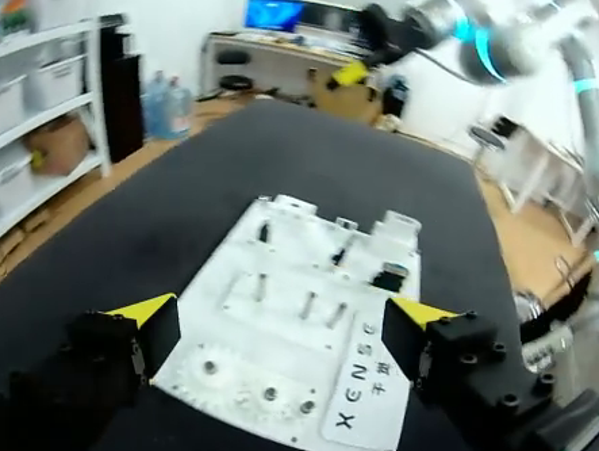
the surface at [380, 281] or the board seen at [368, 413] nearer to camera
[a] the board seen at [368, 413]
[b] the surface at [380, 281]
=> a
Can you tell how far the surface at [218, 3] is from the camera?
[a] 892.7cm
[b] 426.1cm
[c] 203.3cm
=> c
Is distance camera to the surface at [149, 178] smaller than 20cm?
[a] No
[b] Yes
=> a
Estimate the camera's range to the surface at [164, 339].
[a] 30.3cm
[b] 17.5cm
[c] 10.1cm
=> c
